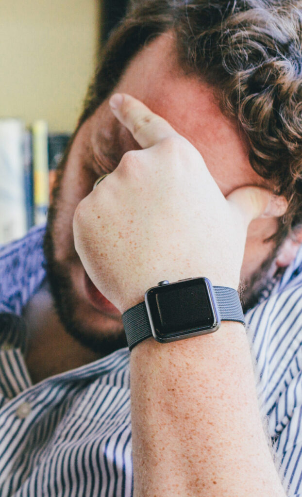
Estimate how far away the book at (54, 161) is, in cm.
206.2
